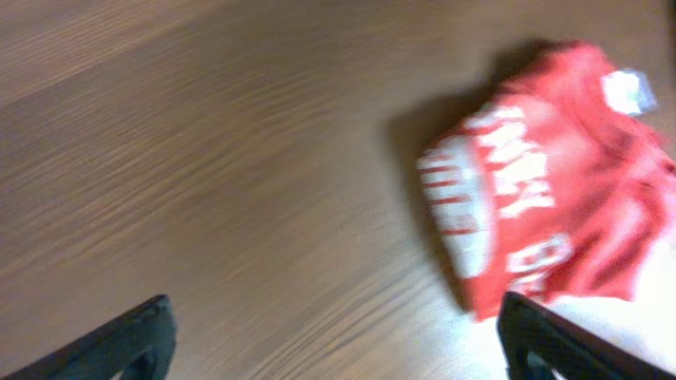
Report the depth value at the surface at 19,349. 0.211 metres
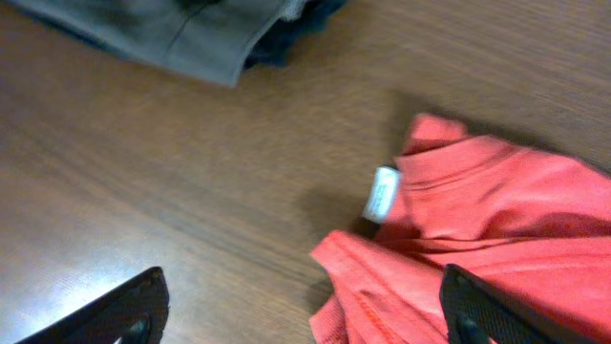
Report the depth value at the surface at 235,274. 0.205 metres
